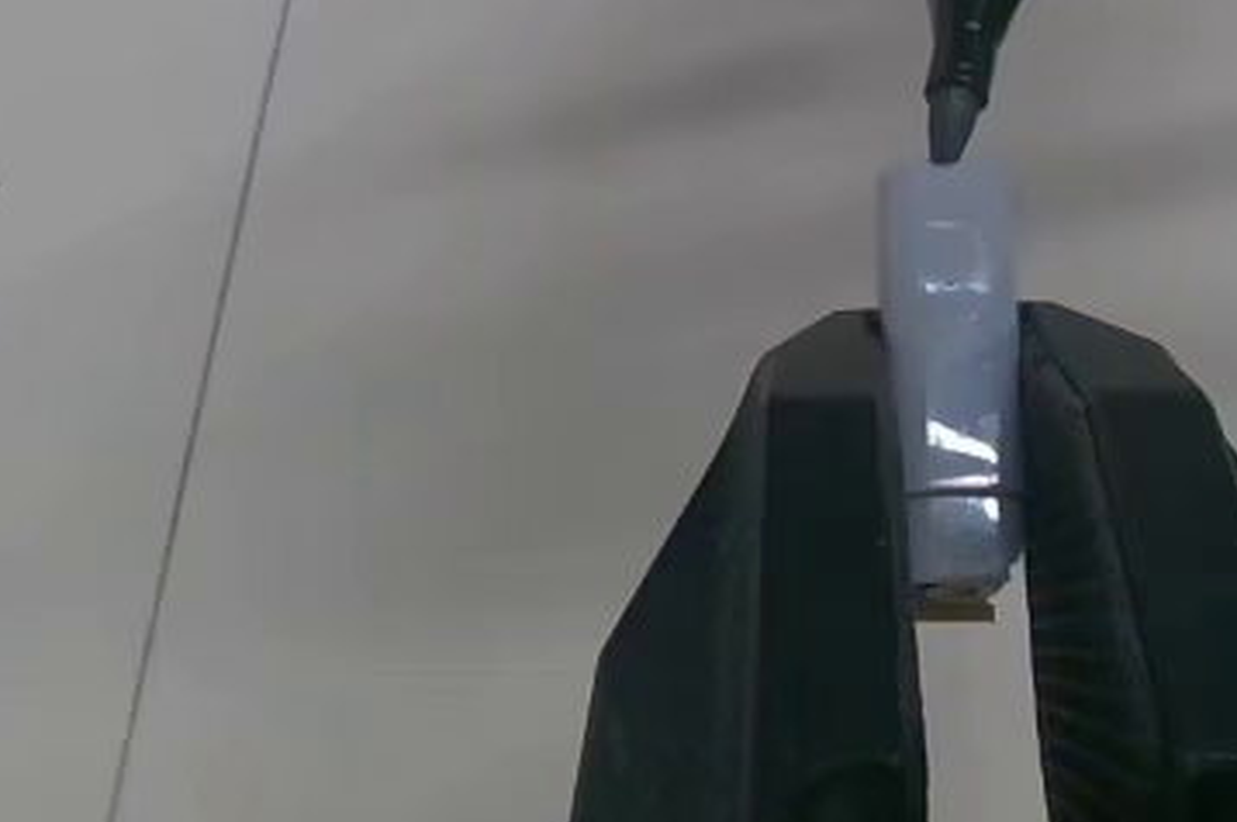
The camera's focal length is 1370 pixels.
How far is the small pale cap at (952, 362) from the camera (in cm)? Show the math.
True size ≈ 3.1 cm
Edges: (937, 164), (971, 591)
Size in the image = √((971 − 937)² + (591 − 164)²) = 428 px
Depth = focal length × true size ÷ size in the image = 1370 × 3.1 ÷ 428 = 9.9 cm
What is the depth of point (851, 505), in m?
0.073
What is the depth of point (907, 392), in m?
0.093
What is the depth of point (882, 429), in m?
0.080
